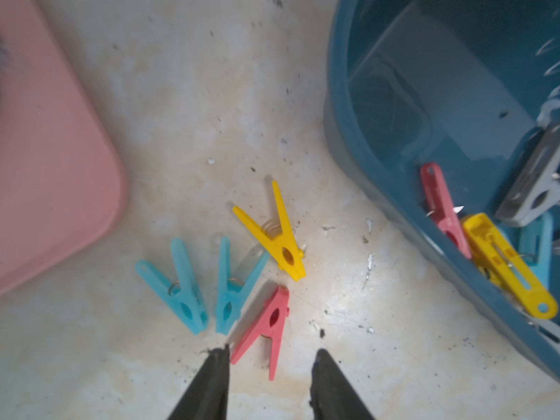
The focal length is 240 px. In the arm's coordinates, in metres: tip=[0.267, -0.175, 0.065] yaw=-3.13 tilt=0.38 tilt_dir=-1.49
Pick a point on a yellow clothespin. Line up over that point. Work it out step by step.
Yellow clothespin: at (280, 247)
Going straight down, the gripper lands at: (263, 305)
Error right in the picture ≈ 0.009 m
Error up in the picture ≈ 0.033 m
Picture right, in the arm's axes = (cos(yaw), sin(yaw)) = (cos(-3.13), sin(-3.13)) = (-1.000, -0.012)
Picture up, in the arm's axes = (-sin(yaw), cos(yaw)) = (0.012, -1.000)
Move = error right * picture right + error up * picture up = 0.009 * (-1.000, -0.012) + 0.033 * (0.012, -1.000) = (-0.009, -0.033) m
Goal = tip + move = (0.267, -0.175) + (-0.009, -0.033) = (0.258, -0.208) m
Length of the move = sqrt((-0.009)^2 + (-0.033)^2) = 0.034 m
Lined up already (within 0.02 m)? 0.034 >= 0.02, so no
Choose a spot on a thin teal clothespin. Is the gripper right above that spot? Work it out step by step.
Thin teal clothespin: at (535, 245)
Going straight down, the gripper lands at: (263, 305)
Error right in the picture ≈ 0.155 m
Error up in the picture ≈ 0.034 m
Picture right, in the arm's axes = (cos(yaw), sin(yaw)) = (cos(-3.13), sin(-3.13)) = (-1.000, -0.012)
Picture up, in the arm's axes = (-sin(yaw), cos(yaw)) = (0.012, -1.000)
Move = error right * picture right + error up * picture up = 0.155 * (-1.000, -0.012) + 0.034 * (0.012, -1.000) = (-0.155, -0.036) m
Goal = tip + move = (0.267, -0.175) + (-0.155, -0.036) = (0.112, -0.211) m
Length of the move = sqrt((-0.155)^2 + (-0.036)^2) = 0.159 m
Lined up (within 0.02 m)? 0.159 >= 0.02, so no
